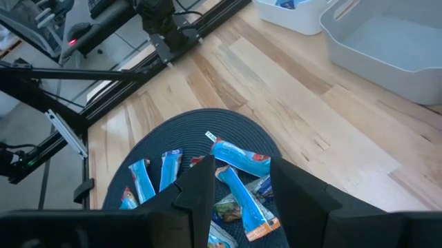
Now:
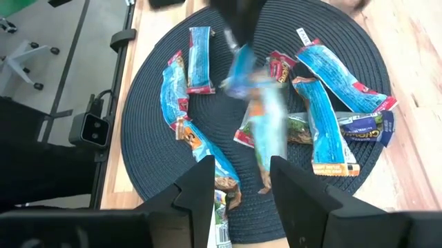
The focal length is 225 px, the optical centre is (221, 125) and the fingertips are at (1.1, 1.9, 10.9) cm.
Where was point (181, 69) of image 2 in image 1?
[133, 200]
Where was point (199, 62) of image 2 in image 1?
[145, 188]
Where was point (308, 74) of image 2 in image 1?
[222, 164]
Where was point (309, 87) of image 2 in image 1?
[225, 174]
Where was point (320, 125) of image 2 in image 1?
[240, 201]
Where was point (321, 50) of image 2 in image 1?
[222, 144]
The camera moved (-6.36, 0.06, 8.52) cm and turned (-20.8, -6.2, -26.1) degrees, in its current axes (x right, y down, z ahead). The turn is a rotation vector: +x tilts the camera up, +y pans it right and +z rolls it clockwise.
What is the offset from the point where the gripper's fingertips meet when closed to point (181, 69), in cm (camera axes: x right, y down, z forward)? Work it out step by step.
Same point in image 1: (133, 200)
Lens distortion: small, but the point shifts too little to triangulate reliably
Depth by eye ≈ 34.1 cm
Right of the camera ≈ -6.1 cm
Down from the camera ≈ -8.7 cm
Offset = (right, down, depth) - fingertips = (-6.1, -8.7, 34.1) - (1.1, 1.9, 10.9) = (-7.2, -10.6, 23.2) cm
Between the fingers? no
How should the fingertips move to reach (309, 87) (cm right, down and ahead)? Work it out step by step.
Same point in image 1: (225, 174)
Lens distortion: small
Corrected for the turn = (225, 174) rotated by (20.8, 6.2, 26.1) degrees = (245, 96)
Disparity in x = 245 - 309 = -64 px
Pixels from centre = 245 - 221 = 24 px
Depth = (focal length · move right - pixels from centre · move ahead) / disparity = (225 · (-6.36) - 24 · 8.52) / (-64) = (-1431 - 204.48) / (-64) = -1635.48 / (-64) = 25.6 cm
Right of the camera = (x - centre x) · depth / focal length = (309 - 221) · 25.6 / 225 = 10.0 cm
Down from the camera = (y - centre y) · depth / focal length = (87 - 125) · 25.6 / 225 = -4.3 cm
Offset = (right, down, depth) - fingertips = (10.0, -4.3, 25.6) - (1.1, 1.9, 10.9) = (8.9, -6.2, 14.7) cm
Between the fingers? no
